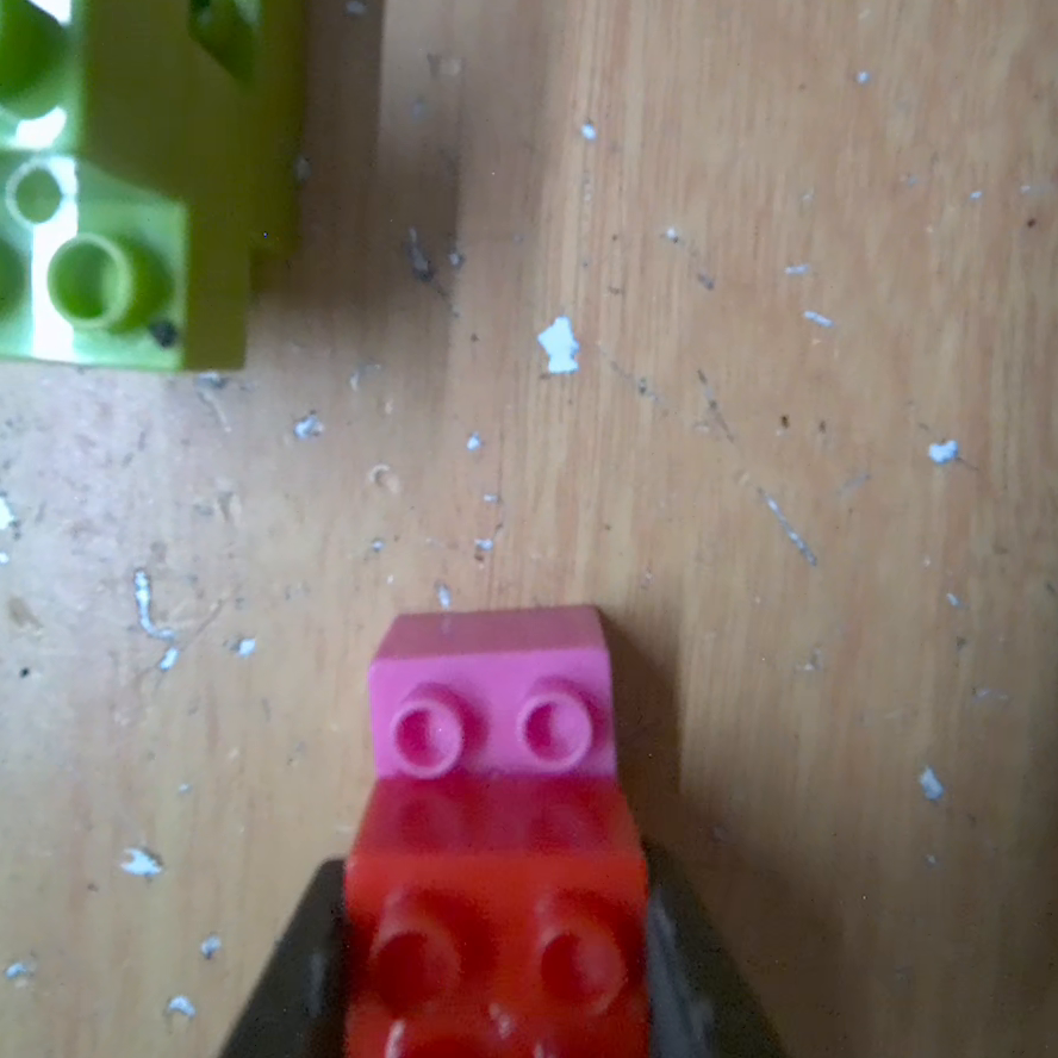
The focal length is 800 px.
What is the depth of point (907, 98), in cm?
11.2
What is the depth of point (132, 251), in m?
0.079
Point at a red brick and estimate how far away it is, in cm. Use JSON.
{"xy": [501, 984], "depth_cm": 7.6}
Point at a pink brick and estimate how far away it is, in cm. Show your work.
Pixel: (495, 708)
Endpoints: (370, 700), (611, 691)
Apparent size = sqrt((611 - 370)^2 + (700 - 691)^2) = 241 px
Real size ≈ 2.8 cm
Distance = focal length * real size / apparent size = 800 * 2.8 / 241 = 9.3 cm
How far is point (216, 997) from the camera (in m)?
0.129
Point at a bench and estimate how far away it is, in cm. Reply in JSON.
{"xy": [1046, 356], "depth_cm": 11.4}
